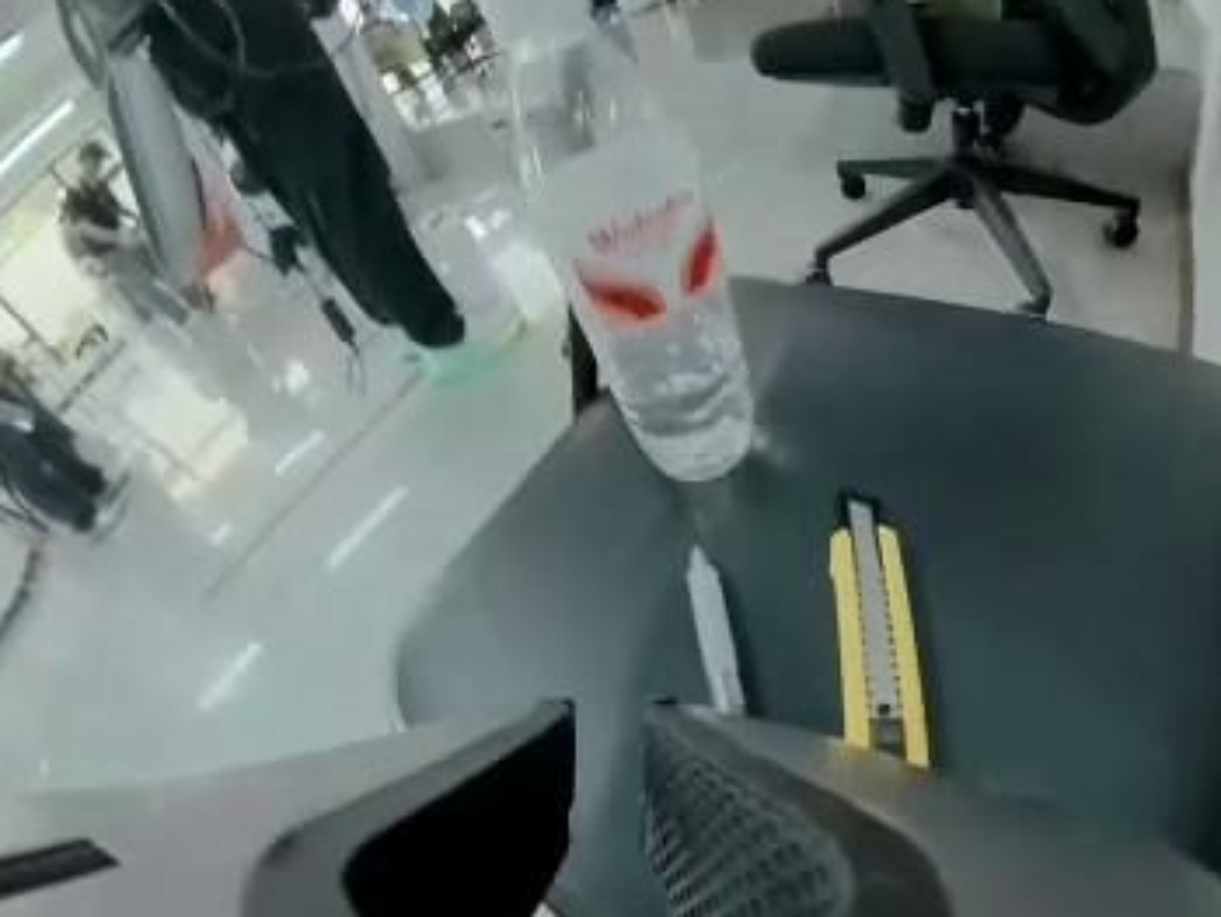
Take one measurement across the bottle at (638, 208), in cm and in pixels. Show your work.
Actual size ≈ 5.8 cm
Endpoints: (547, 251), (698, 180)
Size in the image = √((698 - 547)² + (251 - 180)²) = 167 px
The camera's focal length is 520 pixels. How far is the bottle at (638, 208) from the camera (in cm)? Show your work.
Distance = focal length · actual size / size in the image = 520 · 5.8 / 167 = 18.1 cm
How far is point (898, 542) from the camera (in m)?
0.210
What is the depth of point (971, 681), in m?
0.164
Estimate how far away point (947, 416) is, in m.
0.238
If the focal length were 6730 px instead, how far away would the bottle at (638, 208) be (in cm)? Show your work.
Distance = focal length · actual size / size in the image = 6730 · 5.8 / 167 = 233.7 cm
